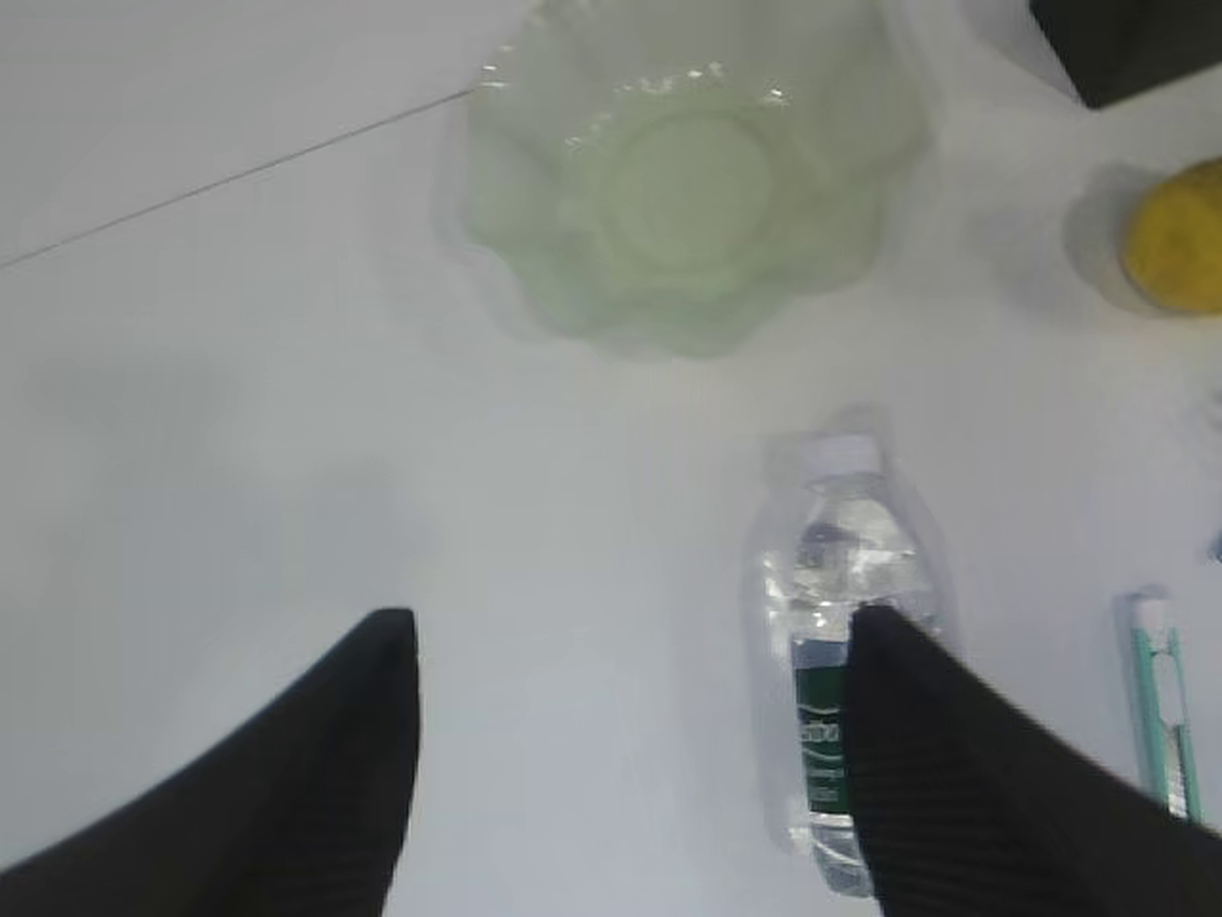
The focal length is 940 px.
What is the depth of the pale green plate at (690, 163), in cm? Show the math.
True size ≈ 20.5 cm
Edges: (468, 177), (896, 177)
Size in the image = 896 − 468 = 428 px
Distance = focal length × true size / size in the image = 940 × 20.5 / 428 = 45.0 cm
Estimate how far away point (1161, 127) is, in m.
0.451
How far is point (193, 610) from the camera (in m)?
0.478
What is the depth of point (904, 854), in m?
0.099
